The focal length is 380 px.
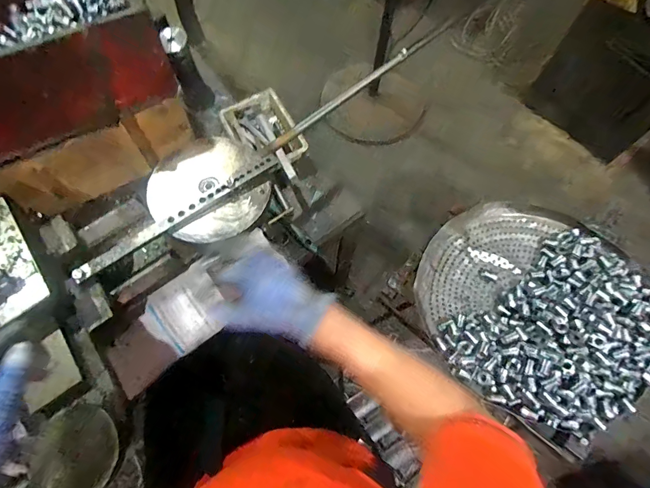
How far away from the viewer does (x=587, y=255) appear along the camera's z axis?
2.374ft

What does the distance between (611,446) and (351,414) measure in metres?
1.024

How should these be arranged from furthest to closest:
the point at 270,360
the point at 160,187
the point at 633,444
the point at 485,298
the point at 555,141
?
the point at 555,141
the point at 633,444
the point at 485,298
the point at 270,360
the point at 160,187

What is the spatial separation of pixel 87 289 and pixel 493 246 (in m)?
0.716

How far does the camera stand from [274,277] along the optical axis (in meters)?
0.382

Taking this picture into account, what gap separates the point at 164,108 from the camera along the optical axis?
648 millimetres

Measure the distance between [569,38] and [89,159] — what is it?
73.12 inches

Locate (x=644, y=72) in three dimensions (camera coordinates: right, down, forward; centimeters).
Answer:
(113.0, -61.2, 143.5)

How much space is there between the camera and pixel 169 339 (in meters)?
0.622

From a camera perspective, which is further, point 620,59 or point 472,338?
point 620,59

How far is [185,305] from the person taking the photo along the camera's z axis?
0.608 m

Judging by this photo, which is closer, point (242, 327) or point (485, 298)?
point (242, 327)

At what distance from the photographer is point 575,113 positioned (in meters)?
1.669

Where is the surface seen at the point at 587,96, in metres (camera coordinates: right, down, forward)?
(1.050, -0.596, 1.610)

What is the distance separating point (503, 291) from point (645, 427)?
85.4 cm

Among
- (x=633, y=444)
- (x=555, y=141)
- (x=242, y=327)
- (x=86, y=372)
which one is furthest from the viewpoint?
(x=555, y=141)

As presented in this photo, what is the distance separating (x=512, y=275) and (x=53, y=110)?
2.773 feet

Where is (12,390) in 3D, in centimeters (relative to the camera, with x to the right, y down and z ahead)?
(-28.9, 13.5, 33.5)

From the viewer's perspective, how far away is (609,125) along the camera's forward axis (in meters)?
1.580

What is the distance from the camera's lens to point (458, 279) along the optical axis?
756 millimetres

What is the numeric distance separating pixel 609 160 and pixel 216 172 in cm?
170.1

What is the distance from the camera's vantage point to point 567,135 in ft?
5.496
